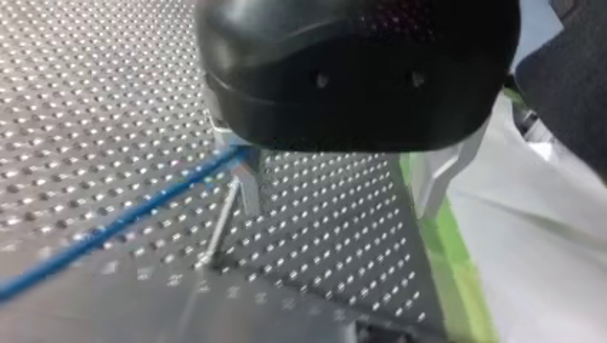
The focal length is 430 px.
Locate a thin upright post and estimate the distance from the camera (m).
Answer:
(221,226), 0.291 m

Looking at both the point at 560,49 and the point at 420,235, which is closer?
the point at 420,235

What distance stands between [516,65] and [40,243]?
3.112 feet

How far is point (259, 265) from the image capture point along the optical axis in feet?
1.068

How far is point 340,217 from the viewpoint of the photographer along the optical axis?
1.310 ft

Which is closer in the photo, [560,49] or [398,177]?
[398,177]

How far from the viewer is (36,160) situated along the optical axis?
32.3 cm

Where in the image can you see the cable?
(129, 217)

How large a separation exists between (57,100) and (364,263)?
0.299 m

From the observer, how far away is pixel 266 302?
0.304 metres

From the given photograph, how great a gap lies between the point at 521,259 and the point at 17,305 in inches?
17.58

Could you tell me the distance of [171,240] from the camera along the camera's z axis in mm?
314

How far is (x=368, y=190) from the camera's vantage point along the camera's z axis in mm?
448

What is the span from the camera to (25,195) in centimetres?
29.7

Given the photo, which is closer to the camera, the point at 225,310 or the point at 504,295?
the point at 225,310

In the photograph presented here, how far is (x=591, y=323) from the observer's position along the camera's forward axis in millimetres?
429

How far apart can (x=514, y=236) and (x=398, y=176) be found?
0.484ft

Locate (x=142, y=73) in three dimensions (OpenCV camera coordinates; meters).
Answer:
(-0.174, -0.117, 0.457)

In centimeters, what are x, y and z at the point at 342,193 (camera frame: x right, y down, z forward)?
(3.4, 0.9, 42.9)
